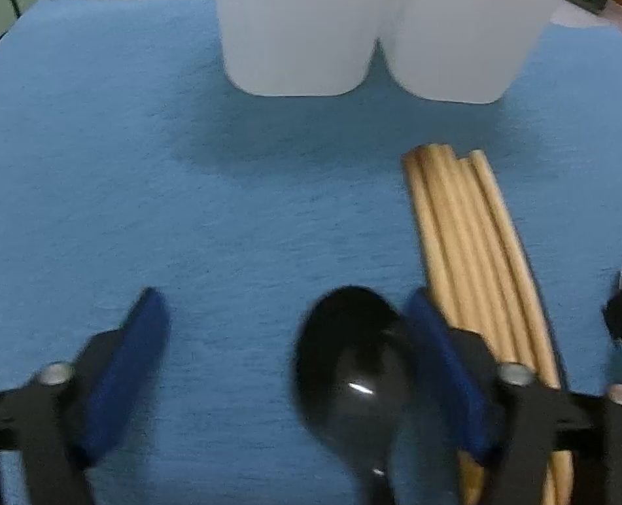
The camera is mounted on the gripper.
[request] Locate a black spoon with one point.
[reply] (354, 374)
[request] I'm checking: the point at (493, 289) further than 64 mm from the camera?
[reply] Yes.
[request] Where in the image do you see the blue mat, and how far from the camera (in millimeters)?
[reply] (88, 157), 148 mm
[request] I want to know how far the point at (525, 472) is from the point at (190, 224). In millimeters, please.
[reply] 125 mm.
